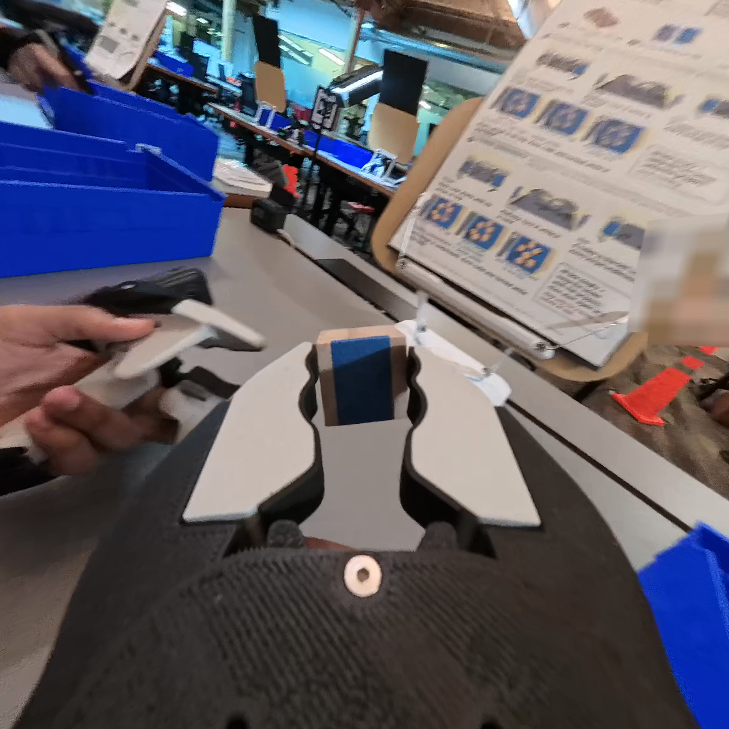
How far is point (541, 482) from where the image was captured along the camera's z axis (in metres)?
0.071

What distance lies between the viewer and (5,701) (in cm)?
14.0

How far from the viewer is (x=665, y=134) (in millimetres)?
311

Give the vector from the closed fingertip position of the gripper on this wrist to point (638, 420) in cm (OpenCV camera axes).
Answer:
(209.0, 43.4, 218.7)

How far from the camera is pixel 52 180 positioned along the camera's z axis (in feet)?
1.482

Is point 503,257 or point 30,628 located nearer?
point 30,628

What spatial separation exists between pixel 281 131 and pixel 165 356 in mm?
2757

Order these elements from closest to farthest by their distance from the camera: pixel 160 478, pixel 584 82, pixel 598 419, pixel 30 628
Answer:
pixel 160 478 < pixel 30 628 < pixel 584 82 < pixel 598 419

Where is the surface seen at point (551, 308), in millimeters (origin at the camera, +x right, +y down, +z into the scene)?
(204, -61, 335)

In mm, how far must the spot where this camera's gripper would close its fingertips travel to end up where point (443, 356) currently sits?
398

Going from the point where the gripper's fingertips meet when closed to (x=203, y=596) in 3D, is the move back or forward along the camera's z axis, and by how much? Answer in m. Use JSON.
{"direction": "back", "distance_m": 0.098}

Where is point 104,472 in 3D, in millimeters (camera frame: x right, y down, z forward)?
(-191, 79, 224)

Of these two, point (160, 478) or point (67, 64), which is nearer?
point (160, 478)

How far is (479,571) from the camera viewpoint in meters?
0.051

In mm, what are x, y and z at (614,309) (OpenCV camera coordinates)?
(257, -57, 315)

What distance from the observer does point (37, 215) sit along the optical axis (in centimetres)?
31.5

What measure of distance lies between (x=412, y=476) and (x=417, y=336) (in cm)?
48.2

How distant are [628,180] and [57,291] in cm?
62.9

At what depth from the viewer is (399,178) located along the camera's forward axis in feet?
6.898

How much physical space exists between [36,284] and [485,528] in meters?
0.495

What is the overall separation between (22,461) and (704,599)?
0.421 metres

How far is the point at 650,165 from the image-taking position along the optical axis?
31.1 cm

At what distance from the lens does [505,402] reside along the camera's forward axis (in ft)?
1.628

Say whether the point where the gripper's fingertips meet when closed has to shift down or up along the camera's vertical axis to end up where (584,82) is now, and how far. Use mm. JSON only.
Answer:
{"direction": "up", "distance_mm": 309}

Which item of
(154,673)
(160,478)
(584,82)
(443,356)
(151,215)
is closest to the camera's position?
(154,673)

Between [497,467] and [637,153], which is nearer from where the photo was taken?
[497,467]

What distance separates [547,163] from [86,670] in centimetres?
47.3
